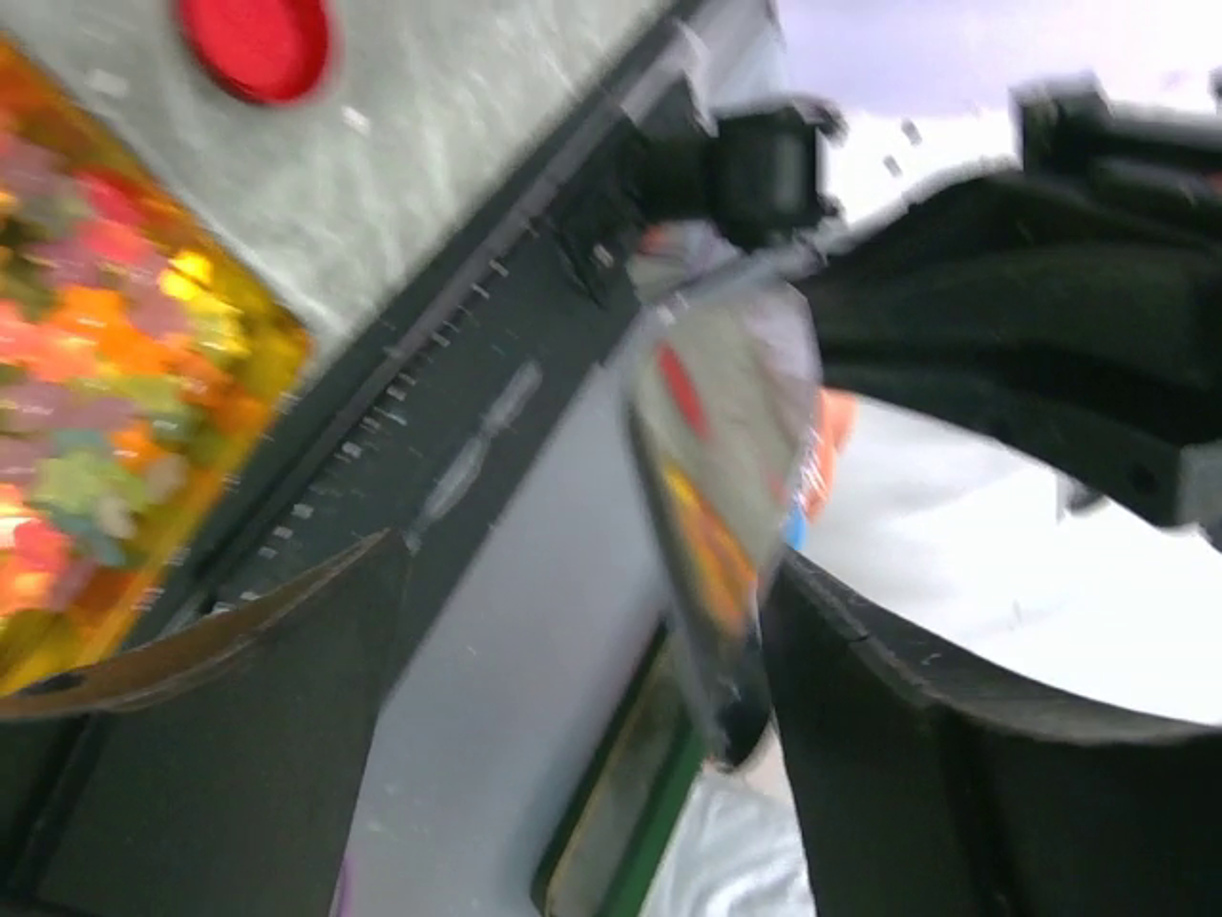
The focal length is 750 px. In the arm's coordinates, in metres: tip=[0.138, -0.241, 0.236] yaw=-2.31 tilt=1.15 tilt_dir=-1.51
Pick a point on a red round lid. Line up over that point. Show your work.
Red round lid: at (264, 48)
Spot straight below the gripper: (99, 456)
Error right in the image ≈ 0.077 m
Error up in the image ≈ 0.160 m
Image right, in the arm's axes = (cos(yaw), sin(yaw)) = (cos(-2.31), sin(-2.31)) = (-0.674, -0.739)
Image up, in the arm's axes = (-sin(yaw), cos(yaw)) = (0.739, -0.674)
Move = error right * image right + error up * image up = 0.077 * (-0.674, -0.739) + 0.160 * (0.739, -0.674) = (0.066, -0.165) m
New position = tip + move = (0.138, -0.241) + (0.066, -0.165) = (0.204, -0.406) m
Distance to move = sqrt(0.066^2 + (-0.165)^2) = 0.178 m
Lined up before the move (within 0.02 m)? 0.178 >= 0.02, so no
